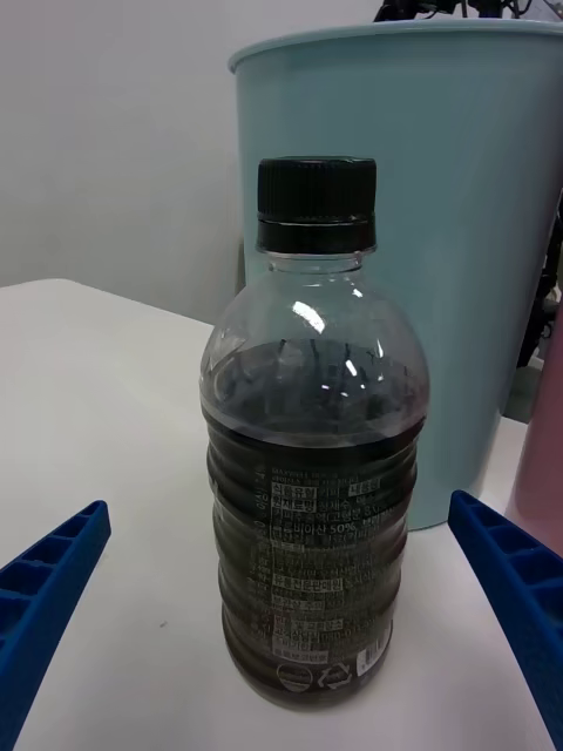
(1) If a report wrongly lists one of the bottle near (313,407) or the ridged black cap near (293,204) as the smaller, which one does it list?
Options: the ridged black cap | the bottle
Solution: the bottle
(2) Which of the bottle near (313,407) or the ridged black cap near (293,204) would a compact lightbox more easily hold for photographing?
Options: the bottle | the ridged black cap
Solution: the ridged black cap
